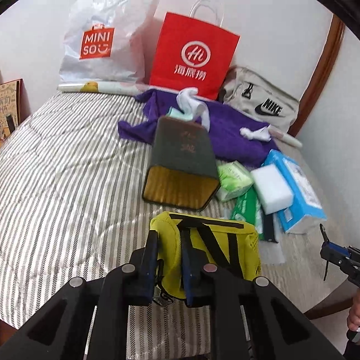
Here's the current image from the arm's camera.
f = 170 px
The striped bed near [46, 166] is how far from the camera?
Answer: Maybe 7 inches.
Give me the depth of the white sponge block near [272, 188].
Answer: Looks like 9 inches.
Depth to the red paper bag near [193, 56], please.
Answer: Approximately 16 inches.
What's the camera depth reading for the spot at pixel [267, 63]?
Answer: 20 inches, roughly.
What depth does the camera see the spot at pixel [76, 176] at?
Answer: About 8 inches.
